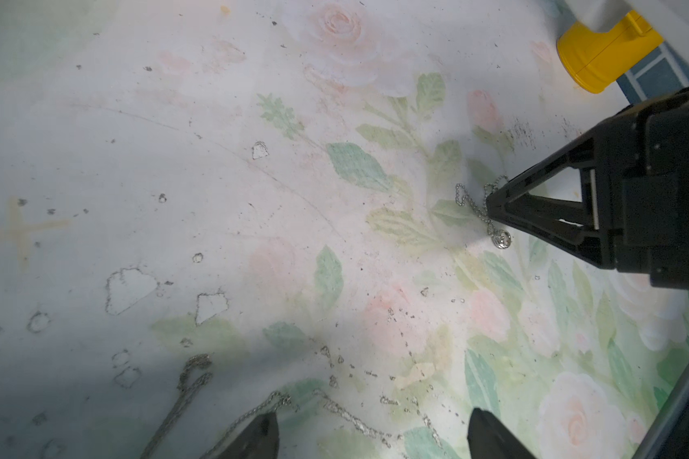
How much space is there between your fingertips and the yellow cup in centimetres?
around 45.0 centimeters

